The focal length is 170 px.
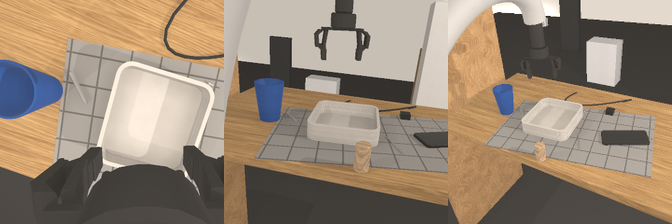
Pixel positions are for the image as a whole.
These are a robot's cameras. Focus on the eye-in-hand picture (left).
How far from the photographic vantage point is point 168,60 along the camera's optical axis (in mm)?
301

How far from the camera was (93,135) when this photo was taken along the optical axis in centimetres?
34.4

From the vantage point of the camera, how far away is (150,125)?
32.0cm

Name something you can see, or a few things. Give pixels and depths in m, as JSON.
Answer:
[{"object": "tray", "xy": [153, 117], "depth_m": 0.317}, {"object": "cup", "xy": [15, 89], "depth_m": 0.304}]

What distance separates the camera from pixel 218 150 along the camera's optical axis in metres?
0.31

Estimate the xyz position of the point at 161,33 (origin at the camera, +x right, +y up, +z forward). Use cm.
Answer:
(9.4, 14.6, 29.7)

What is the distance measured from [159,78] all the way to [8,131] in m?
0.31

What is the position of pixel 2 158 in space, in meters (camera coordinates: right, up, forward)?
(-0.213, -0.092, 0.380)

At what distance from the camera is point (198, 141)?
0.897 feet

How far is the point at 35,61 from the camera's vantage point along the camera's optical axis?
34.2 centimetres

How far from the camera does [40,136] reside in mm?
361

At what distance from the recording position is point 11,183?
1324 mm
